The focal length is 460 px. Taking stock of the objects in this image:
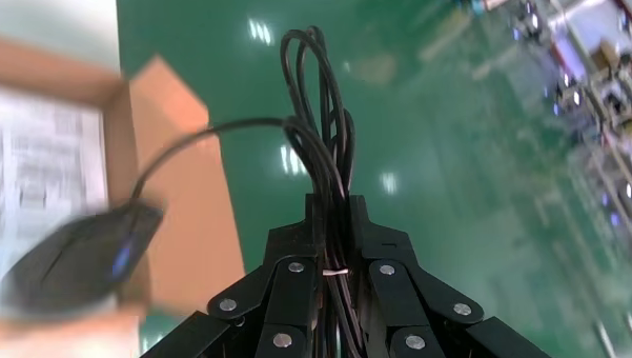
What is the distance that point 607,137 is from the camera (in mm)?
4776

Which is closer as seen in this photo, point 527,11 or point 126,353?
point 126,353

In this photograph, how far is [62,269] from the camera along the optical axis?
0.344 meters

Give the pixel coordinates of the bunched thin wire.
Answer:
[322, 155]

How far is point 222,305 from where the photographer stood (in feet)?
0.323

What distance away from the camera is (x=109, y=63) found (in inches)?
19.05

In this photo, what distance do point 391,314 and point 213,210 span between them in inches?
15.36

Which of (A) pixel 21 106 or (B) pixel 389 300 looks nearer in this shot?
(B) pixel 389 300

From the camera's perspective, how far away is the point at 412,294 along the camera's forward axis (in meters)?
0.103

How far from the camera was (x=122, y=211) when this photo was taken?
38.1 centimetres

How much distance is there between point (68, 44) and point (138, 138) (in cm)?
14.6

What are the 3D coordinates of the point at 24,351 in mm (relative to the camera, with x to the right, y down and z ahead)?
(-212, 125, 322)

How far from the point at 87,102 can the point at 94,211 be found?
108 millimetres

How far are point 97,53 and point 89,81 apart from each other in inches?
3.24

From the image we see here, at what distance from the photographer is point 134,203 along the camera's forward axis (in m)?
0.387

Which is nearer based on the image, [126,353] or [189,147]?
[126,353]

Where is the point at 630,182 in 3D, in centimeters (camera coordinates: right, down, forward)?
(318.7, 4.0, 466.6)

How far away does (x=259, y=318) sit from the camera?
10.2 cm
